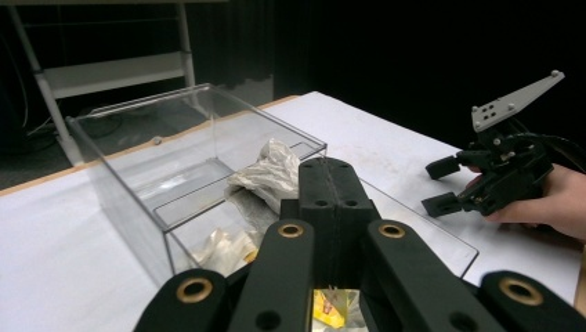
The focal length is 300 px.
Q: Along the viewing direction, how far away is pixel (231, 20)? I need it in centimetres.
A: 204.2 cm.
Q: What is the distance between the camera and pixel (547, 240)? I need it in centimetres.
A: 34.5 cm.
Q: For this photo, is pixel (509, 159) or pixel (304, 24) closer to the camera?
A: Pixel (509, 159).
